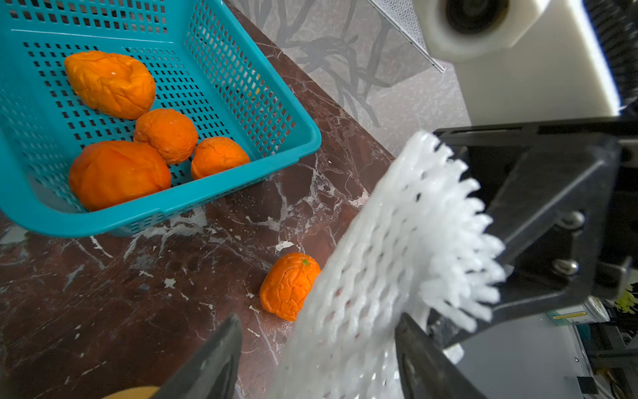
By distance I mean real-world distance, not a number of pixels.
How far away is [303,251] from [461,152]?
0.795ft

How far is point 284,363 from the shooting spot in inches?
3.46

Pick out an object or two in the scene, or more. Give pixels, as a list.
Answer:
- net (372, 262)

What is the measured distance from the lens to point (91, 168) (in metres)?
0.179

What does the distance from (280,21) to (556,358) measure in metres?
1.009

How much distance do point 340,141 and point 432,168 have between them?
1.436 ft

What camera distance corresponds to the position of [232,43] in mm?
324

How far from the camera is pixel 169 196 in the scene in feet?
0.531

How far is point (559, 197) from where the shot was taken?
0.239 ft

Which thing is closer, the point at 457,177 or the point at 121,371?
the point at 457,177

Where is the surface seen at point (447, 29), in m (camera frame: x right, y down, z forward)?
(0.050, -0.061, 0.086)

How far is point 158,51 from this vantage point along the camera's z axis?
0.359 m

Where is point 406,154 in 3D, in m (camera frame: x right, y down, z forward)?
(0.032, -0.015, 0.081)

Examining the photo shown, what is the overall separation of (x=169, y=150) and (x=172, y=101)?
0.130m

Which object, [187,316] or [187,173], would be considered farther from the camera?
[187,173]

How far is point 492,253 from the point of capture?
7.1cm

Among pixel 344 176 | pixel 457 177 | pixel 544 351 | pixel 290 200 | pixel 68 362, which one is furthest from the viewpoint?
pixel 544 351

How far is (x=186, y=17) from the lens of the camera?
35.9 cm
